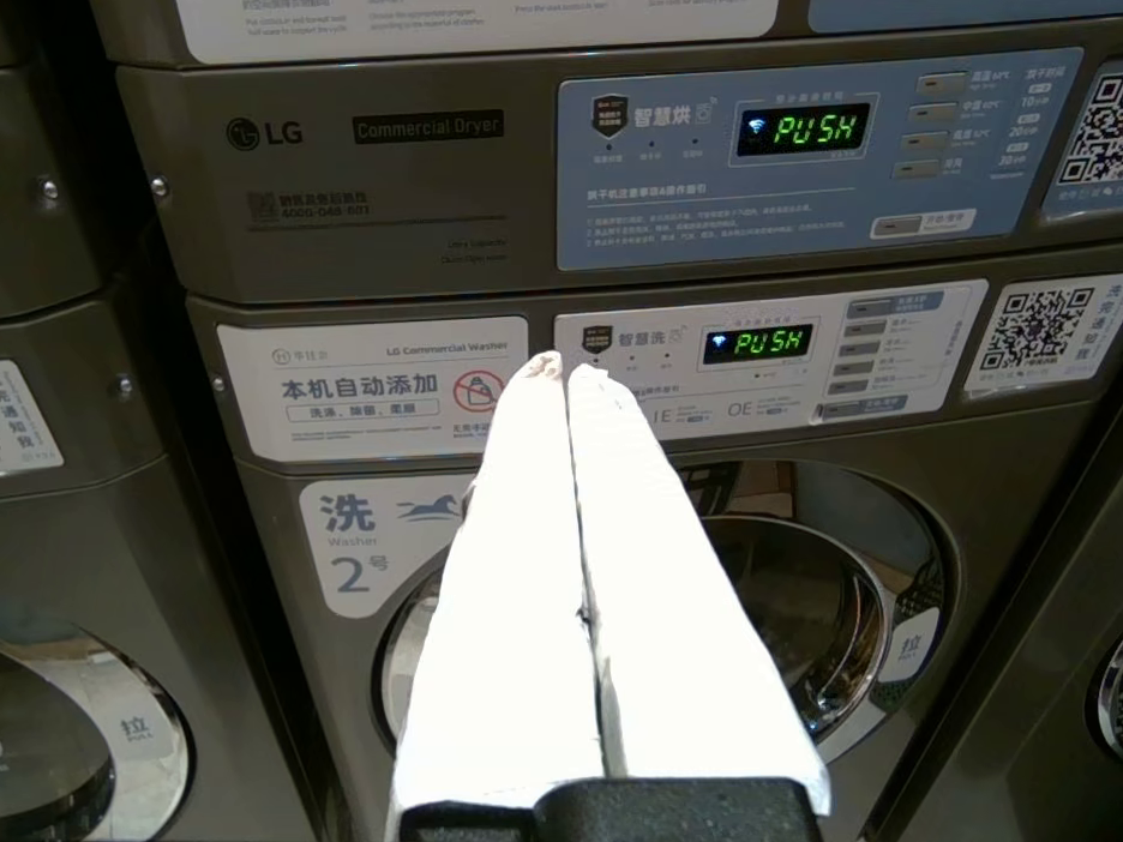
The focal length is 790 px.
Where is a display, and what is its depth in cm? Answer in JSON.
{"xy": [809, 127], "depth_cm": 41.5}
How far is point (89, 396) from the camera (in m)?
0.505
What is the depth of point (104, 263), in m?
0.472
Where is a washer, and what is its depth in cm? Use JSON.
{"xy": [1097, 723], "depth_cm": 81.0}
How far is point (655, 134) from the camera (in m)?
0.405
